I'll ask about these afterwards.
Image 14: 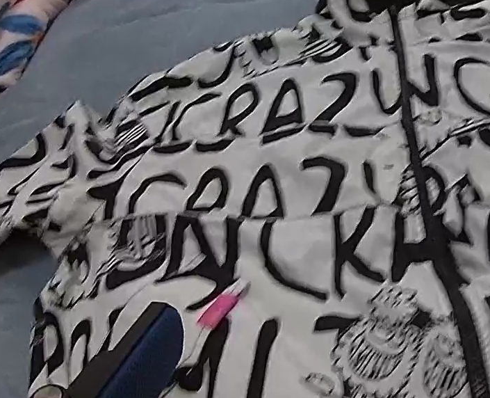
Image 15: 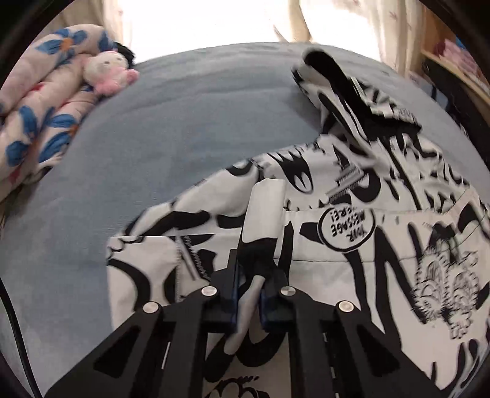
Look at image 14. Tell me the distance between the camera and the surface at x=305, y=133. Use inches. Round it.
18
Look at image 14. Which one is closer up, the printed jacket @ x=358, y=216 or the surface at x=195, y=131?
printed jacket @ x=358, y=216
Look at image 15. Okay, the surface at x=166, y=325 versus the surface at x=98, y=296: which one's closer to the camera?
surface at x=166, y=325
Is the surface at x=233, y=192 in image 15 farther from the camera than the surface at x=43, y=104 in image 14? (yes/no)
No
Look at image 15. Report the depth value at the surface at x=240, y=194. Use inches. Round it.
7
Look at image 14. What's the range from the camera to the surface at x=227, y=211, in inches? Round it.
16
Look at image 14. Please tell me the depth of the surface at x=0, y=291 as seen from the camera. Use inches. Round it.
16
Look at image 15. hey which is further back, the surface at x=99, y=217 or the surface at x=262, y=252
surface at x=99, y=217
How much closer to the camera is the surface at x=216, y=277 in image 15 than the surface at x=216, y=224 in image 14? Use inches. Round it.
11
